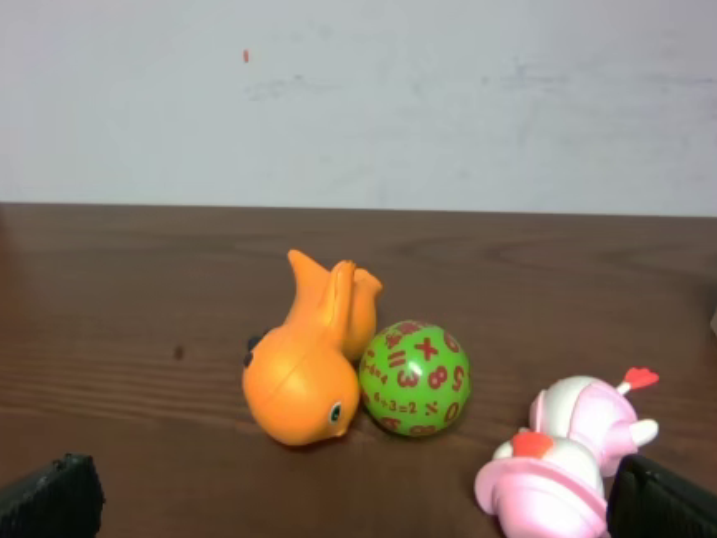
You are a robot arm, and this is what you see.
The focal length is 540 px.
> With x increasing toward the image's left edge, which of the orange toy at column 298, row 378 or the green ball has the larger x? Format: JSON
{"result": "the orange toy"}
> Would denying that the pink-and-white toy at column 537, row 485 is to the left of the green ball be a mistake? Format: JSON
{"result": "no"}
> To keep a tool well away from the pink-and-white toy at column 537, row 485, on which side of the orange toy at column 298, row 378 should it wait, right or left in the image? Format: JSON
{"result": "left"}
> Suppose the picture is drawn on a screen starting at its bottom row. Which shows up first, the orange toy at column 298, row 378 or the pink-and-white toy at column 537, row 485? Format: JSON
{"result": "the pink-and-white toy"}
